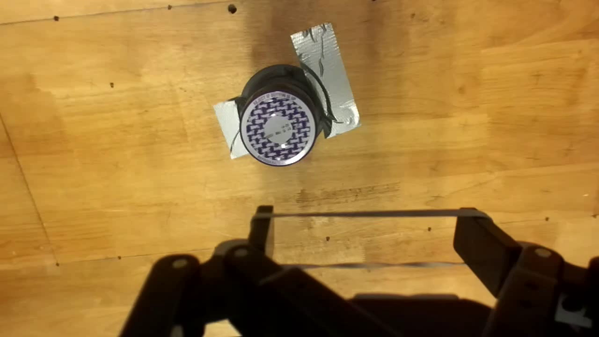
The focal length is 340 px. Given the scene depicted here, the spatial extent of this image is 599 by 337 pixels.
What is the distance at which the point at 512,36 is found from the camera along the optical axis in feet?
1.282

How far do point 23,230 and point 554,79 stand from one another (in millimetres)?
703

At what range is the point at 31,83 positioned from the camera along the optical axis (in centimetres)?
40.3

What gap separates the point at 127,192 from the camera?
448 mm

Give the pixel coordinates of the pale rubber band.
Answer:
(356, 214)

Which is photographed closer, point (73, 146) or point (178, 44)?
point (178, 44)

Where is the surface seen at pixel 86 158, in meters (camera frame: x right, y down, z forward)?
(-0.270, -0.015, 0.434)

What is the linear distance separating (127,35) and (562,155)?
1.794 feet

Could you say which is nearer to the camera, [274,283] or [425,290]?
[274,283]

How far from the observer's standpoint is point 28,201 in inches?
17.77

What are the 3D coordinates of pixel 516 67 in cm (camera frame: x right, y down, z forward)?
(25.3, -12.1, 40.2)

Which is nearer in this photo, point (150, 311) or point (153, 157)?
point (150, 311)

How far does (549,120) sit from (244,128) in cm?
37.8

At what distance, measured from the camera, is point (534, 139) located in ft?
1.410

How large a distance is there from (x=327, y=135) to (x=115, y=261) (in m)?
0.340

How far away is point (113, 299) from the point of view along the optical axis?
494mm

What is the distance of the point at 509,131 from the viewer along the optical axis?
0.426 metres

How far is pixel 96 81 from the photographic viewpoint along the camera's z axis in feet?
1.324
